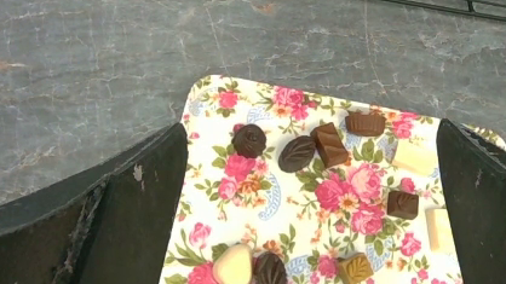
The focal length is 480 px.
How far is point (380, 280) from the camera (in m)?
0.375
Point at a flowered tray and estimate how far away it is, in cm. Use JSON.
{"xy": [316, 215], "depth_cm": 38.8}
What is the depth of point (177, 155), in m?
0.137
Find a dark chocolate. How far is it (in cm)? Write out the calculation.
Location: (249, 140)
Edges: (233, 141), (265, 141)
Apparent size = 265 - 233 = 32 px
True size ≈ 2.7 cm
Depth = focal length * true size / apparent size = 480 * 2.7 / 32 = 40.5 cm
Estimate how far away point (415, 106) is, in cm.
45.9
